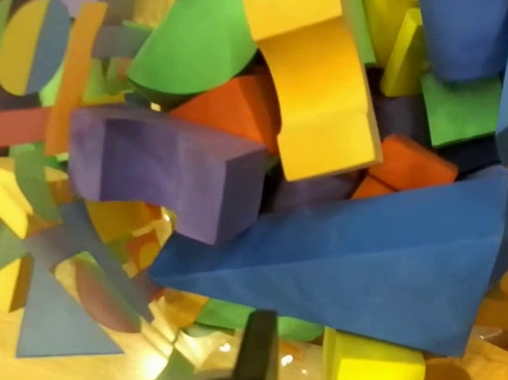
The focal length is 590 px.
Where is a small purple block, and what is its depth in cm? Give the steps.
Position in the image: (149, 158)
Edges: (152, 204), (178, 119)
Span in the image = √((178 - 152)² + (204 - 119)²) = 89 px
Physical span ≈ 3.8 cm
Depth = focal length × physical span / span in the image = 590 × 3.8 / 89 = 25.2 cm
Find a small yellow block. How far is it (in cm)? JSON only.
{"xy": [376, 369], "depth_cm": 24.6}
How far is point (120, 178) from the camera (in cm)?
25.3
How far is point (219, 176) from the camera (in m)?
0.24
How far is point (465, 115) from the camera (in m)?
0.26
